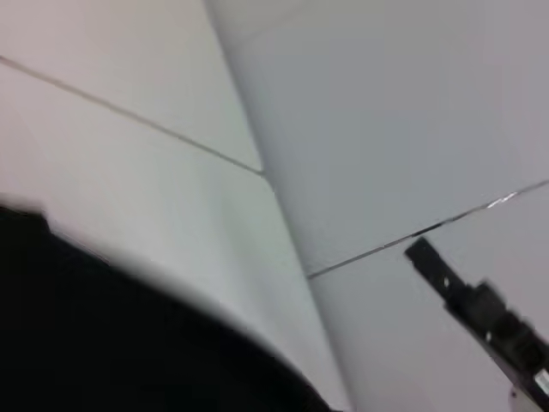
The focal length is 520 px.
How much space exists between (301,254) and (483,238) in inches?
9.58

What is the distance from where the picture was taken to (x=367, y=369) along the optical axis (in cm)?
70.9

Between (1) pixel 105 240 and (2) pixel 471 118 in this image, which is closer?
(1) pixel 105 240

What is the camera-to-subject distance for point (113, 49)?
475 millimetres

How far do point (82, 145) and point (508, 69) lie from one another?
0.561 meters

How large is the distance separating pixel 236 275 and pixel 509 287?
365 millimetres

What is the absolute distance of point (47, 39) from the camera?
0.380 metres

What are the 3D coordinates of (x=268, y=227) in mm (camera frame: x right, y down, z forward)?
(0, 26, 699)

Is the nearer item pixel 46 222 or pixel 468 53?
pixel 46 222

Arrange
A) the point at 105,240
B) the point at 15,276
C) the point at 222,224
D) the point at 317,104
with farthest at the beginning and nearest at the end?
the point at 317,104, the point at 222,224, the point at 105,240, the point at 15,276

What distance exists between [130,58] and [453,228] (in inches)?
17.87

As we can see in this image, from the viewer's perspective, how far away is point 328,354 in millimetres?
717

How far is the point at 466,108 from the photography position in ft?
2.295

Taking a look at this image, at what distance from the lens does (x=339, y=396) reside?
694 mm

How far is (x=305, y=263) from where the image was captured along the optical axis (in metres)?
0.753

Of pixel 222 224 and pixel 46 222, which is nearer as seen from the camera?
pixel 46 222

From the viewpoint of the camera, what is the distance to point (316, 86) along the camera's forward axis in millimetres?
769

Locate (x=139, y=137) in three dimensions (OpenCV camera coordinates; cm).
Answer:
(-11.2, -6.1, 45.4)

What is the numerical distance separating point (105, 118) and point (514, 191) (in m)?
0.518

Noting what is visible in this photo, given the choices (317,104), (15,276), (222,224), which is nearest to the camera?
(15,276)

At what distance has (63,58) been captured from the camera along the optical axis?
390mm

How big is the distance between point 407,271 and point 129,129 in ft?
1.409

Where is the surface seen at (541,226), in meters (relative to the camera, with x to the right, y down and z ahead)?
(0.342, 0.022, 0.662)
